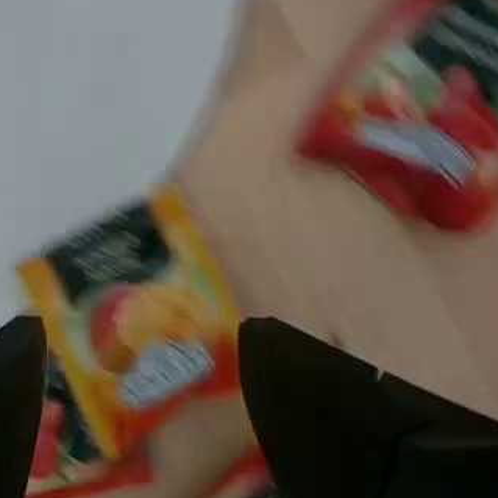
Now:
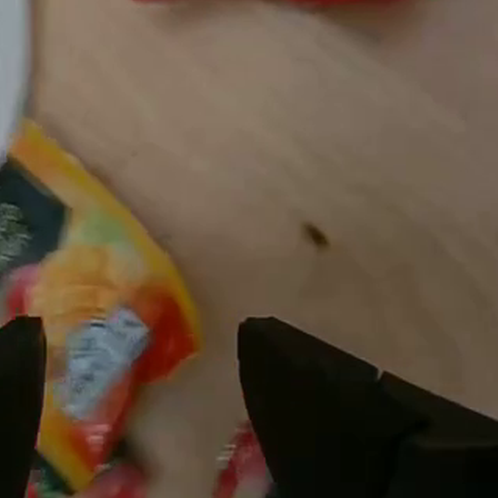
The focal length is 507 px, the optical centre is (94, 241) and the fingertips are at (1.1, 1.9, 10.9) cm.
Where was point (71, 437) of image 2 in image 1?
[116, 416]
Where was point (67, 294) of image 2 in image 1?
[155, 316]
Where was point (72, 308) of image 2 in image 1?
[156, 327]
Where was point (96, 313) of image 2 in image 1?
[174, 336]
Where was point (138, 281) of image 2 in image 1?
[213, 326]
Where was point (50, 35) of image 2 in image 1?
[213, 134]
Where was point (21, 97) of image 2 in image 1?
[171, 167]
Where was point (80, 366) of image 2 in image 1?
[147, 368]
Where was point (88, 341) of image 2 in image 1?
[159, 353]
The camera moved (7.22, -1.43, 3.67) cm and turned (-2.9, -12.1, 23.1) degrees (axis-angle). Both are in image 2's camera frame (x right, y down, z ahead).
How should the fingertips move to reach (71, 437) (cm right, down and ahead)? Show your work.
Same point in image 1: (116, 416)
Lens distortion: small
Corrected for the turn = (116, 416) rotated by (2.9, 12.1, -23.1) degrees = (287, 351)
Shift in x = 287 - 71 = 216 px
Pixels from centre = 287 - 94 = 193 px
Depth = (focal length * move right - pixels from centre * move ahead) / shift = (507 * 7.22 - 193 * 3.67) / 216 = (3660.54 - 708.31) / 216 = 2952.23 / 216 = 13.7 cm
Right of the camera = (x - centre x) * depth / focal length = (71 - 94) * 13.7 / 507 = -0.6 cm
Down from the camera = (y - centre y) * depth / focal length = (437 - 241) * 13.7 / 507 = 5.3 cm
From the fingertips = (right, down, depth) - fingertips = (-0.6, 5.3, 13.7) - (1.1, 1.9, 10.9) = (-1.7, 3.4, 2.8) cm
Between the fingers? no
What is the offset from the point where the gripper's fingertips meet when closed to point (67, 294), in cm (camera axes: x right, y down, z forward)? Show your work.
Same point in image 1: (155, 316)
Lens distortion: small
Corrected for the turn = (155, 316) rotated by (2.9, 12.1, -23.1) degrees = (286, 240)
Shift in x = 286 - 67 = 219 px
Pixels from centre = 286 - 94 = 192 px
Depth = (focal length * move right - pixels from centre * move ahead) / shift = (507 * 7.22 - 192 * 3.67) / 219 = (3660.54 - 704.64) / 219 = 2955.9 / 219 = 13.5 cm
Right of the camera = (x - centre x) * depth / focal length = (67 - 94) * 13.5 / 507 = -0.7 cm
Down from the camera = (y - centre y) * depth / focal length = (294 - 241) * 13.5 / 507 = 1.4 cm
From the fingertips = (right, down, depth) - fingertips = (-0.7, 1.4, 13.5) - (1.1, 1.9, 10.9) = (-1.8, -0.5, 2.6) cm
Between the fingers? no
